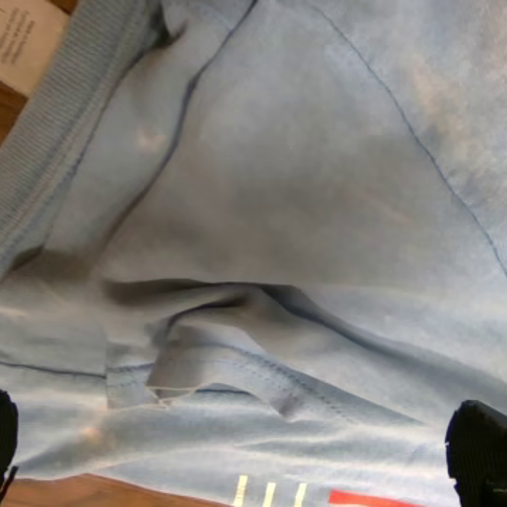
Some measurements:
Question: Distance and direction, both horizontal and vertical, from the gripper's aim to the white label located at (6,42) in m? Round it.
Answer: left 0.06 metres, up 0.07 metres

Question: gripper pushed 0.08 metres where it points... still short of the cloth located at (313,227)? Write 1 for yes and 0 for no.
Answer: 0

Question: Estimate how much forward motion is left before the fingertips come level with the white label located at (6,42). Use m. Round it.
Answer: 0.07 metres

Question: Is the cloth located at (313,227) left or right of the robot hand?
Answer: right

